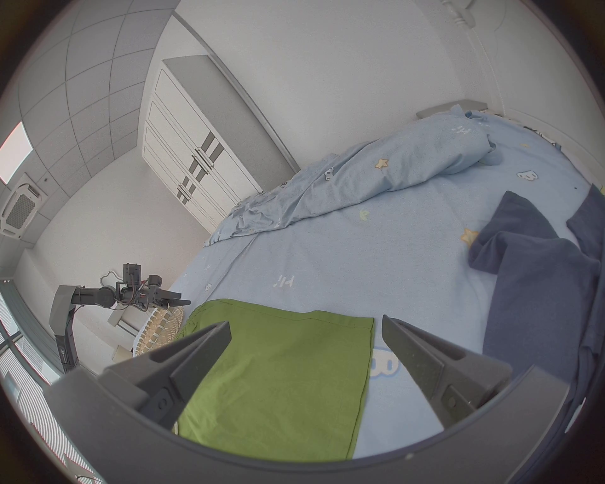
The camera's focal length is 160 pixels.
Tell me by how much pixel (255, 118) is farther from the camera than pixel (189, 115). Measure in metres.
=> 0.344 meters.
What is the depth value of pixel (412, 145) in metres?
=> 0.307 meters.
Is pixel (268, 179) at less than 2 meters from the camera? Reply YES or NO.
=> YES.
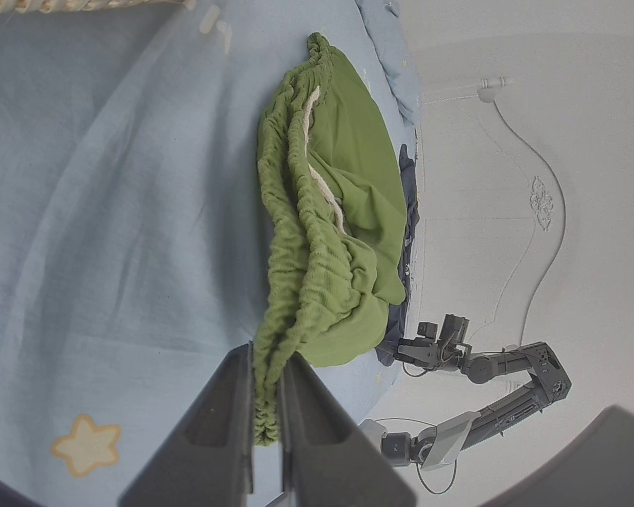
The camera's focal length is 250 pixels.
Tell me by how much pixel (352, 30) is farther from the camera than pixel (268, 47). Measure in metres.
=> 0.220 meters.
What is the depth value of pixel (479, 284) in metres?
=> 0.932 meters.
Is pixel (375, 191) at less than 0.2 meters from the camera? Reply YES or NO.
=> NO.
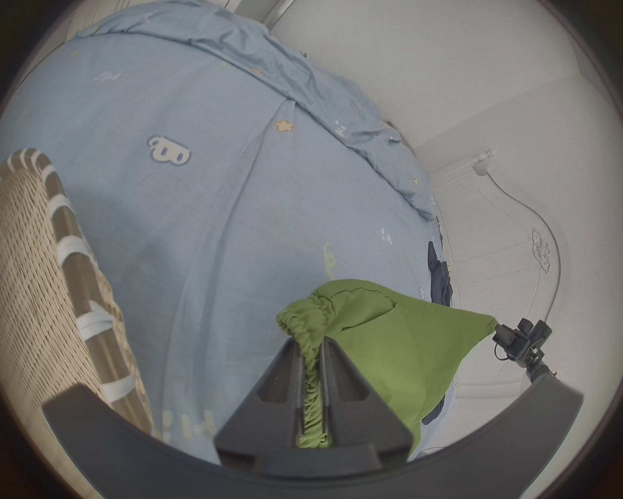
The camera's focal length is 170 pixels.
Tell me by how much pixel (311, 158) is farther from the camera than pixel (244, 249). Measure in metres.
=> 0.108 meters.
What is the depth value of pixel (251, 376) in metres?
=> 0.124 meters.
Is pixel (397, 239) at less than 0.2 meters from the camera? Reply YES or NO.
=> NO.
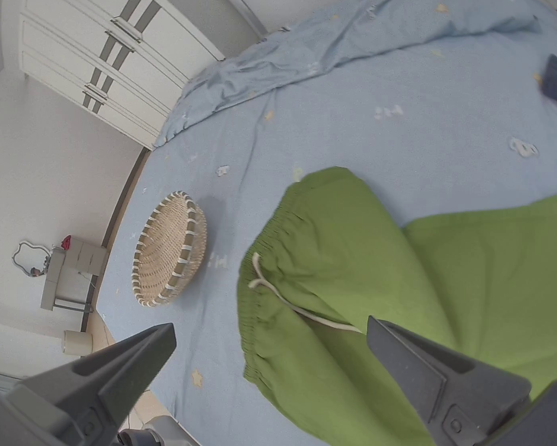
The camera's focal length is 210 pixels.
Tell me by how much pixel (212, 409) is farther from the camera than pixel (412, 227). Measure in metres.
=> 0.070 meters.
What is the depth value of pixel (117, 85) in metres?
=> 1.147 meters.
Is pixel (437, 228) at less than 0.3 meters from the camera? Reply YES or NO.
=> YES.
